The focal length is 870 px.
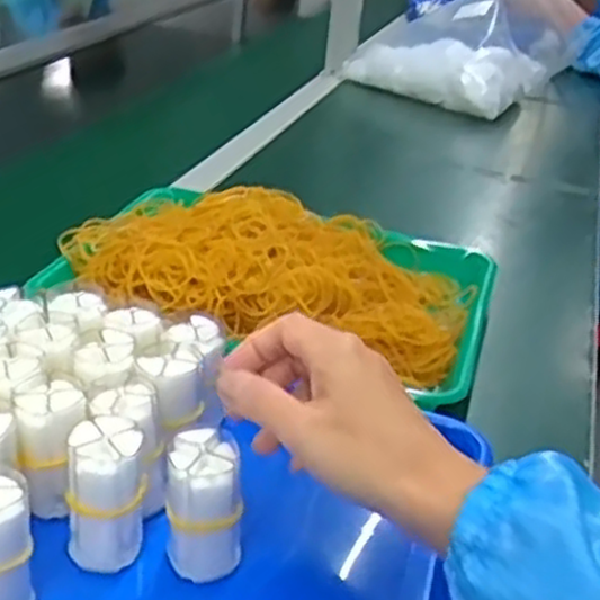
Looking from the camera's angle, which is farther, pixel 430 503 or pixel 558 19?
pixel 558 19

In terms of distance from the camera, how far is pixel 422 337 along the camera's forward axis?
0.62m

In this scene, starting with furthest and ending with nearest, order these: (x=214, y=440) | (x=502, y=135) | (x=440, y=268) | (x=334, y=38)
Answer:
1. (x=334, y=38)
2. (x=502, y=135)
3. (x=440, y=268)
4. (x=214, y=440)

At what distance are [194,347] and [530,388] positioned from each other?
0.83m

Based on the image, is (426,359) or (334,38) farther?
(334,38)

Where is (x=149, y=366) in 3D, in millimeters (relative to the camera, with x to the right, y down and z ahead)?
(-83, 37, 475)

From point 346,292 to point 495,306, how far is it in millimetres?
625

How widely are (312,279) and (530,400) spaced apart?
2.340 ft

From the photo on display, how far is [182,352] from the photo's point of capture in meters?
0.50

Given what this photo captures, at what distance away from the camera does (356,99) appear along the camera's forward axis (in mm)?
1276

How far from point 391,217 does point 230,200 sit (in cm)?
67.6

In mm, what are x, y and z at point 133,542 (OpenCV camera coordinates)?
(-86, 124, 445)

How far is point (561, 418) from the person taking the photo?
4.001 feet

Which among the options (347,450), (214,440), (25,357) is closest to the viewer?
(347,450)

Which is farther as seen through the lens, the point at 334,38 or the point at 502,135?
the point at 334,38

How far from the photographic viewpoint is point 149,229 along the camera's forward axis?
0.65 metres

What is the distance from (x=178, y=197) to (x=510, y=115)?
61.3 cm

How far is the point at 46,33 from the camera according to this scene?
2.54 meters

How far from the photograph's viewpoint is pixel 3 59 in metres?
2.47

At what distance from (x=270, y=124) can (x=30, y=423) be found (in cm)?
104.0

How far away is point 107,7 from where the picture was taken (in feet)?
8.29

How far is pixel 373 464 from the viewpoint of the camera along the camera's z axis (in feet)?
1.21

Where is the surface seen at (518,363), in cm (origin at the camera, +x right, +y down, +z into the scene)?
(30.6, 8.8, 122.5)
